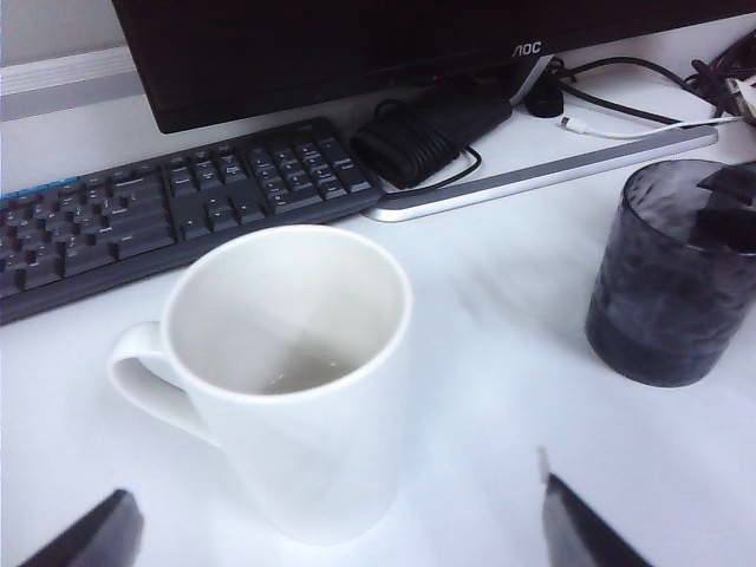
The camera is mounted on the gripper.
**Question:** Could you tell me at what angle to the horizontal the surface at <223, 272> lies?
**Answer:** About 82 deg.

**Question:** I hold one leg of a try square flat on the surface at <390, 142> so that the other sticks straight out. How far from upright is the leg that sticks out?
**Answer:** About 16 deg.

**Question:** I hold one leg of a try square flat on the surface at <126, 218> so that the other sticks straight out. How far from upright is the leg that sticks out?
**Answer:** About 2 deg.

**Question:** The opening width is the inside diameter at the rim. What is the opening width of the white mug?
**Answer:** About 7.8cm.

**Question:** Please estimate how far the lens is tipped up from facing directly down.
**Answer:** About 46 deg.

